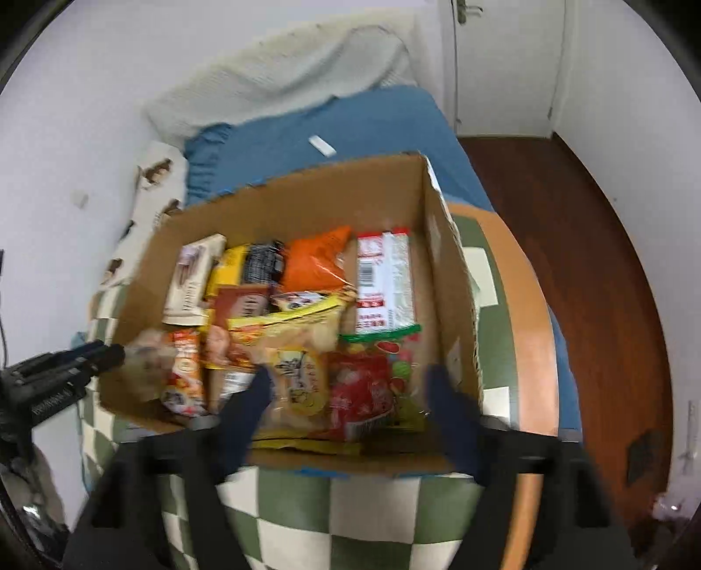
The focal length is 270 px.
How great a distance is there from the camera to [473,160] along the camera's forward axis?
1.38 meters

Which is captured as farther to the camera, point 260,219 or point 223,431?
point 260,219

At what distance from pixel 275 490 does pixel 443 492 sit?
0.514ft

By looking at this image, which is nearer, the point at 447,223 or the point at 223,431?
the point at 223,431

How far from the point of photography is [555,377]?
180 mm

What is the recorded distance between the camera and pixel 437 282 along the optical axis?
0.785 ft

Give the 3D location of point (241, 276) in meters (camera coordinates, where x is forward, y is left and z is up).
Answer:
(0.283, 0.121, 0.022)

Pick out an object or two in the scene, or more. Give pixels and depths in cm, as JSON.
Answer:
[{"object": "yellow bag", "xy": [298, 351], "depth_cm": 18.6}, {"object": "box", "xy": [306, 197], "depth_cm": 26.9}, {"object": "red packet", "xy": [359, 395], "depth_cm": 17.6}]

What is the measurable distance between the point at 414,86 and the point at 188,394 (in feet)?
5.04

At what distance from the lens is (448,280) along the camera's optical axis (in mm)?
198

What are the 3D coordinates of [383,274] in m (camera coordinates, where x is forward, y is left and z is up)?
(0.277, -0.034, 0.022)

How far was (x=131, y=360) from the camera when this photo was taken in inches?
8.50

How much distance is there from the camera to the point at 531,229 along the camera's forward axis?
1139mm

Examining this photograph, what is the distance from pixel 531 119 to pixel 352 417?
216.1 cm

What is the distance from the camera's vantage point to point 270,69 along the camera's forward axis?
3.080 ft

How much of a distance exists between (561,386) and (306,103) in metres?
1.48

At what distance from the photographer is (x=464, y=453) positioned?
0.209 ft

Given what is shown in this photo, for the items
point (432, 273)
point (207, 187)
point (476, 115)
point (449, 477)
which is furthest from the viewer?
point (476, 115)
